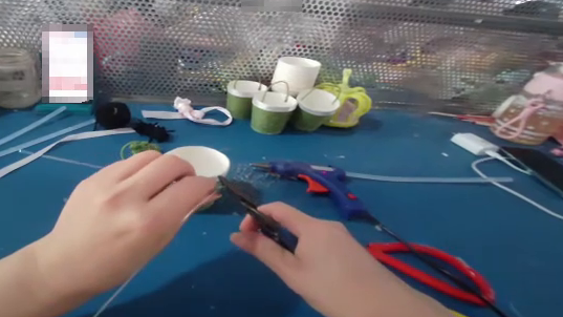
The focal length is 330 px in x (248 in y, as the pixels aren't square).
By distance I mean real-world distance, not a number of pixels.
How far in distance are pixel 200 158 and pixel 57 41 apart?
0.398 m

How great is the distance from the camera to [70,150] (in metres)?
0.411

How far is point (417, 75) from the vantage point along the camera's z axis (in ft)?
3.510

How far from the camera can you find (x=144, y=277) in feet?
0.959

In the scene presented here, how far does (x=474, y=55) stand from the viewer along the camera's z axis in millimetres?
1087

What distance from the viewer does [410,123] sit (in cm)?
74.0

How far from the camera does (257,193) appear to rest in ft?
1.402

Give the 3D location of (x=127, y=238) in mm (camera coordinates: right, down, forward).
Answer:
(-76, 52, 160)

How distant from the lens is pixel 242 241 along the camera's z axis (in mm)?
247

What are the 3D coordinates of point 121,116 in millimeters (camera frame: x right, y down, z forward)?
(-244, -84, 469)

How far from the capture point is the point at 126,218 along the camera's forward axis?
0.515 ft

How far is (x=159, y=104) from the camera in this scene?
58.7 centimetres

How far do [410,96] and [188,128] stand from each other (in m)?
0.616

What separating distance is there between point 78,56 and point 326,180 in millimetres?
480

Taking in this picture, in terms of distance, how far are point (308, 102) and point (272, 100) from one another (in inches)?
2.49

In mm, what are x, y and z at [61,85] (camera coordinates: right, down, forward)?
(-368, -160, 482)
